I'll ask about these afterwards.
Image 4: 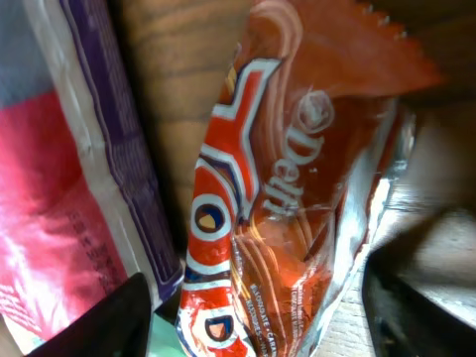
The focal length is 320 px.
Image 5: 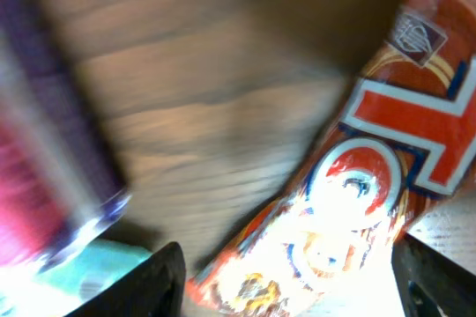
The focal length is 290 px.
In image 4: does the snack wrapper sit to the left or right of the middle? Right.
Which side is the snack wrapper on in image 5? Right.
